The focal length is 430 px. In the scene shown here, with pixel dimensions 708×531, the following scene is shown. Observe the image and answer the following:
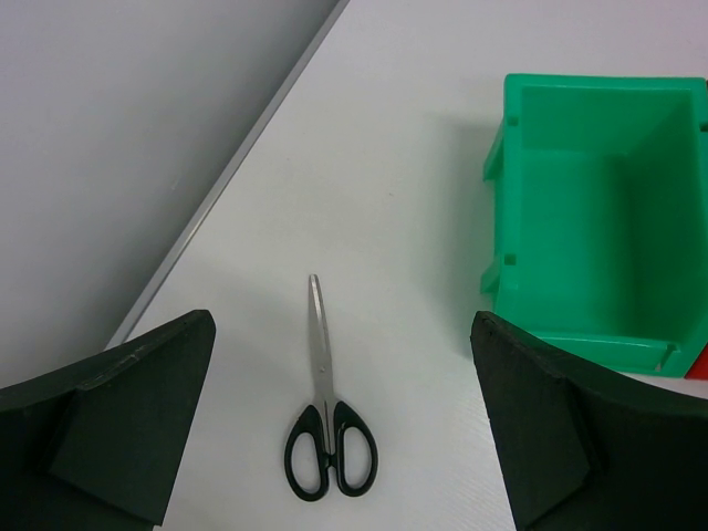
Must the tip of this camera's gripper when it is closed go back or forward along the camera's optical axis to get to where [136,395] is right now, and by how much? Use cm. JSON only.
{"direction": "back", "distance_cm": 5.1}

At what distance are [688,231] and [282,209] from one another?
274mm

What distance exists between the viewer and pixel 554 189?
1.061ft

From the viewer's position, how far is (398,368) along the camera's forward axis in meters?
0.31

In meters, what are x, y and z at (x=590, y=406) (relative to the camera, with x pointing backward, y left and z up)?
(-0.075, -0.041, -0.024)

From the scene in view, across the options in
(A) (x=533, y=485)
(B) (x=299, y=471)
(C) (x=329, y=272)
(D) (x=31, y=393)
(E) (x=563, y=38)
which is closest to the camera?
(D) (x=31, y=393)

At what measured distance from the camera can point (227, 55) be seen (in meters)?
0.41

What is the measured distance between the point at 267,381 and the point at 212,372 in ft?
0.14

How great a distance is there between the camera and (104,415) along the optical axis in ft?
0.28

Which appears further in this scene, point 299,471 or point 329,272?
point 329,272

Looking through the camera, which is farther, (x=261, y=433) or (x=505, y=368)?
(x=261, y=433)

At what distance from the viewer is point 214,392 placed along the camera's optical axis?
317 millimetres

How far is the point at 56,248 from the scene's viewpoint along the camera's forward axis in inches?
13.60

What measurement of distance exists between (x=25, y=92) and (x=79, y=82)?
3.6cm

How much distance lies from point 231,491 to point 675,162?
0.36 meters

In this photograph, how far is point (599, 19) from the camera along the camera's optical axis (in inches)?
14.20

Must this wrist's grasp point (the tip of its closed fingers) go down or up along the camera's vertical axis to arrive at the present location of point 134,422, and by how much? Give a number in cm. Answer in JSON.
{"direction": "down", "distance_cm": 1.8}

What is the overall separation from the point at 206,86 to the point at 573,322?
379 mm

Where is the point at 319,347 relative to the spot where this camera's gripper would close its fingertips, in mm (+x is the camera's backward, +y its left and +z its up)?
(-166, 22, -39)

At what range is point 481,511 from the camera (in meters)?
0.28

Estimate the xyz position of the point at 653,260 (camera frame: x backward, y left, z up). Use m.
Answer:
(-0.283, -0.196, 0.007)

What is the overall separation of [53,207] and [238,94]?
0.706 feet

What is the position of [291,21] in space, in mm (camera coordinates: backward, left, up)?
(-471, 72, 275)

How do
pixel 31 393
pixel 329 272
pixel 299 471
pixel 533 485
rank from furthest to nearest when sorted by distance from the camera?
pixel 329 272
pixel 299 471
pixel 533 485
pixel 31 393

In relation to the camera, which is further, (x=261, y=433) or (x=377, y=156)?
(x=377, y=156)

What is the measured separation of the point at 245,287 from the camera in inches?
13.21

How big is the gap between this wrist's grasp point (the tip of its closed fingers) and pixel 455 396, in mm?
180
